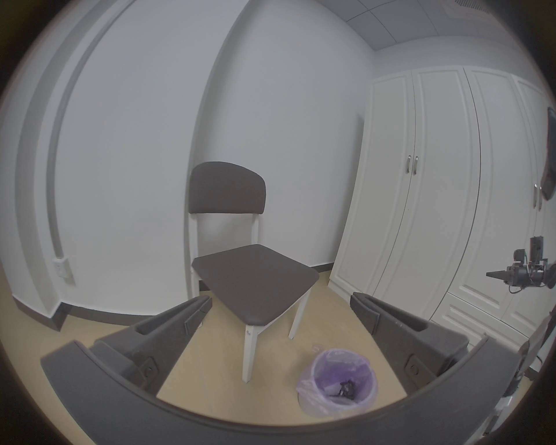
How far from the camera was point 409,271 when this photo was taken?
2.188 feet

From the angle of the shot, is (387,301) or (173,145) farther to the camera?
(387,301)

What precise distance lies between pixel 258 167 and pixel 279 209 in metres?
0.31

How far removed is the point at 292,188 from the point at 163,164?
2.561 feet

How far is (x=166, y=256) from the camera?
0.50m

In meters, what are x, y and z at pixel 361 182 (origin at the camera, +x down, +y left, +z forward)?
(-0.297, -0.601, 0.974)

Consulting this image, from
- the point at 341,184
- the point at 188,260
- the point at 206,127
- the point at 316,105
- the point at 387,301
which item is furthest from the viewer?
the point at 341,184

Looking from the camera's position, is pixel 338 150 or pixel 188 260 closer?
pixel 188 260

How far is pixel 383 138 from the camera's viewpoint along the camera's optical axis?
2.609ft

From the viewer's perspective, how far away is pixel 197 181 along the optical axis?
47.5 cm

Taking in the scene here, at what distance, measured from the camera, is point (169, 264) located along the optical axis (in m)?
0.51

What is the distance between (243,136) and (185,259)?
0.71m

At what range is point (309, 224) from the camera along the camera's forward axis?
1.18 metres

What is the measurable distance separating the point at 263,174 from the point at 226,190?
0.38 metres

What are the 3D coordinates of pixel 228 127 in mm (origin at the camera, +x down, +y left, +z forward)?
(-528, 270, 715)

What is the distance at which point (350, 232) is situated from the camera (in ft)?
3.46

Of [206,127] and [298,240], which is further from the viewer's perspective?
[298,240]

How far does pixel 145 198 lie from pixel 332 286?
135.9 cm

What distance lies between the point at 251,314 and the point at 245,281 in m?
0.13

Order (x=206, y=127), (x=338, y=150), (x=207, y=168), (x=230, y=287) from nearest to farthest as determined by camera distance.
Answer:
(x=230, y=287) < (x=207, y=168) < (x=206, y=127) < (x=338, y=150)

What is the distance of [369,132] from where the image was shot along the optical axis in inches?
34.59

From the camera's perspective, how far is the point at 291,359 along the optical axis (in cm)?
55.4

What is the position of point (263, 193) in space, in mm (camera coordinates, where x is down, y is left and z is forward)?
(-151, 70, 738)
